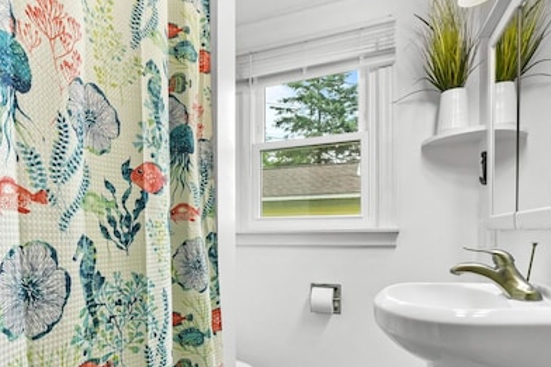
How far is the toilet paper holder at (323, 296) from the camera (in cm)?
182.9
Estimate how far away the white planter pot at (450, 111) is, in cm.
152.8
